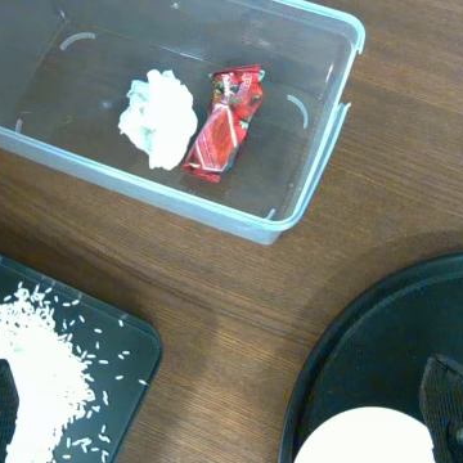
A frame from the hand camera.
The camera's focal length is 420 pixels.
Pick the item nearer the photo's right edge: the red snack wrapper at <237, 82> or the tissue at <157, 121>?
the red snack wrapper

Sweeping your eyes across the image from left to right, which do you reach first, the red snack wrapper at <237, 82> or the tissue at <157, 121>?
the tissue

